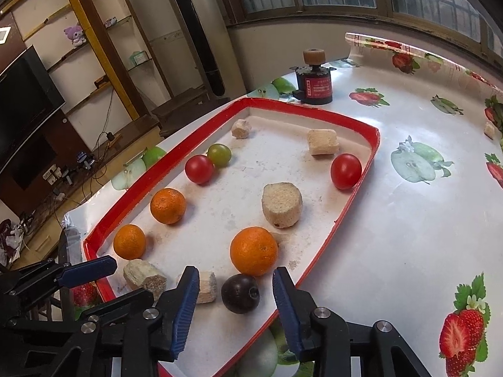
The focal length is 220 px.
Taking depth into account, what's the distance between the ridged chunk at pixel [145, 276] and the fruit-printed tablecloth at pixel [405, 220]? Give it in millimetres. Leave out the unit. 229
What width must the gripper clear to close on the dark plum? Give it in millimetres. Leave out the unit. 26
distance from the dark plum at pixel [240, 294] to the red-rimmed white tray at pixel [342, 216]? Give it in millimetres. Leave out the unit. 90
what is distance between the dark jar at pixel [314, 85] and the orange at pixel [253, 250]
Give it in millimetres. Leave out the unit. 281
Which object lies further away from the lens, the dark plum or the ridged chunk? ridged chunk
